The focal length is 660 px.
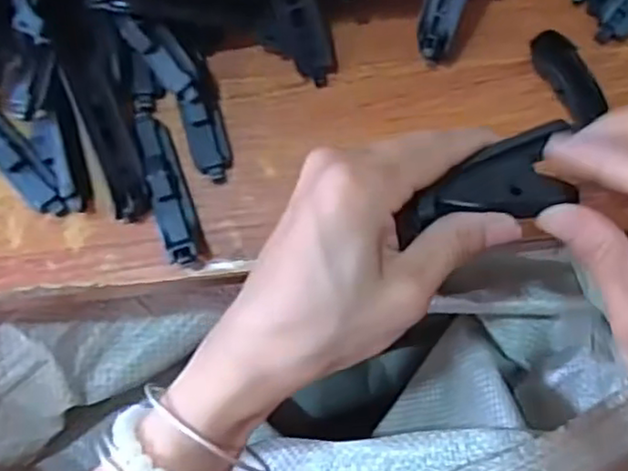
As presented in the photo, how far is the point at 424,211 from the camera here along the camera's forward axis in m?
0.246

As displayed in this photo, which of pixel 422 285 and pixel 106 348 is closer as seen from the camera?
pixel 422 285

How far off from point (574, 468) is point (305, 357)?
0.557 feet

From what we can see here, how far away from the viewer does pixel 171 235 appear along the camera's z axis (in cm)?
32.1

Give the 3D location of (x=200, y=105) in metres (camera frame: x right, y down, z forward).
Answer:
(-0.050, -0.058, 0.322)

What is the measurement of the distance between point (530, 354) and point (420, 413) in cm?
9.1

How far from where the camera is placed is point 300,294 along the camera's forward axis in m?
0.225

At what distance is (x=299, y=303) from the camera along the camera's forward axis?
0.225 metres

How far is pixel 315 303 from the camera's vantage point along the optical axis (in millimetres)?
224

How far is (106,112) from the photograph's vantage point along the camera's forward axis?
1.051 feet

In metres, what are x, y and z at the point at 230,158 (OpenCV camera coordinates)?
(-0.038, -0.035, 0.332)

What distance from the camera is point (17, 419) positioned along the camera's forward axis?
1.349 ft

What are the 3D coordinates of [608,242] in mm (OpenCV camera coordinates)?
(108, 2, 231)

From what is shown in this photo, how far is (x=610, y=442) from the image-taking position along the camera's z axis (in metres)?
0.310

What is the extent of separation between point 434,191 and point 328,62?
11.3cm

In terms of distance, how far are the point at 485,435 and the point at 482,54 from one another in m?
0.201

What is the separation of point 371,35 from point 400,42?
0.015 meters

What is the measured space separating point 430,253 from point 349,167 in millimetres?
44

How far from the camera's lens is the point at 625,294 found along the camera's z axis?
0.227 meters
